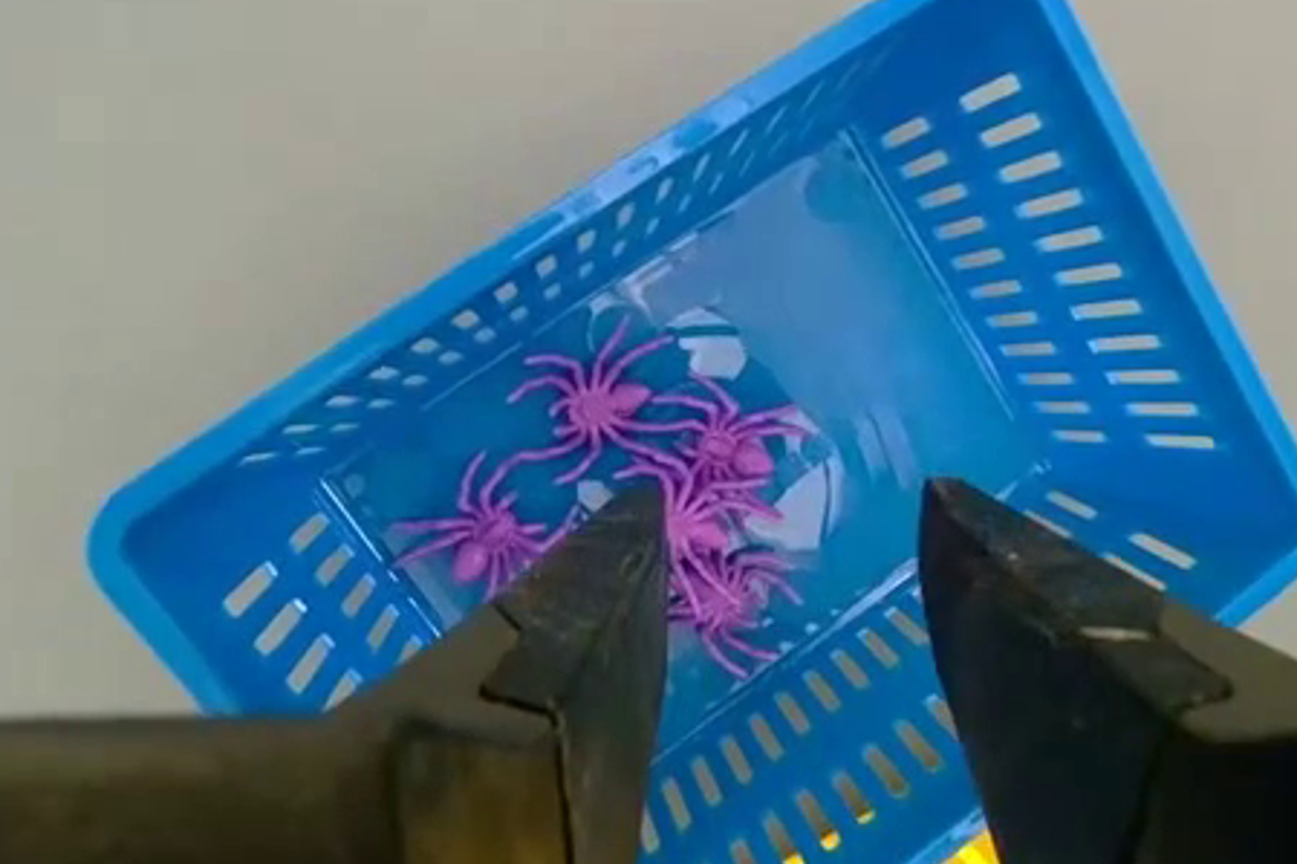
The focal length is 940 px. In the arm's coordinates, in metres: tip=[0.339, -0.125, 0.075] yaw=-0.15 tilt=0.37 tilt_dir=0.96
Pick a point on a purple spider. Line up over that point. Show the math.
Purple spider: at (599, 403)
Going straight down, the gripper lands at: (683, 463)
Offset right in the picture ~ -0.017 m
Offset up in the picture ~ 0.012 m
Picture right, in the arm's axes = (cos(yaw), sin(yaw)) = (cos(-0.15), sin(-0.15)) = (0.989, -0.149)
Picture up, in the arm's axes = (-sin(yaw), cos(yaw)) = (0.149, 0.989)
Move = offset right * picture right + offset up * picture up = -0.017 * (0.989, -0.149) + 0.012 * (0.149, 0.989) = (-0.015, 0.014) m
New position = tip + move = (0.339, -0.125) + (-0.015, 0.014) = (0.324, -0.111) m
Length of the move = sqrt((-0.015)**2 + 0.014**2) = 0.021 m
Lined up before the move (within 0.02 m)? 0.021 >= 0.02, so no
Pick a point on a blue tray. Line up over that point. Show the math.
Blue tray: at (894, 238)
Going straight down, the gripper lands at: (683, 463)
Offset right in the picture ~ 0.043 m
Offset up in the picture ~ 0.045 m
Picture right, in the arm's axes = (cos(yaw), sin(yaw)) = (cos(-0.15), sin(-0.15)) = (0.989, -0.149)
Picture up, in the arm's axes = (-sin(yaw), cos(yaw)) = (0.149, 0.989)
Move = offset right * picture right + offset up * picture up = 0.043 * (0.989, -0.149) + 0.045 * (0.149, 0.989) = (0.049, 0.038) m
New position = tip + move = (0.339, -0.125) + (0.049, 0.038) = (0.388, -0.087) m
Length of the move = sqrt(0.049**2 + 0.038**2) = 0.062 m
Lined up before the move (within 0.02 m)? 0.062 >= 0.02, so no
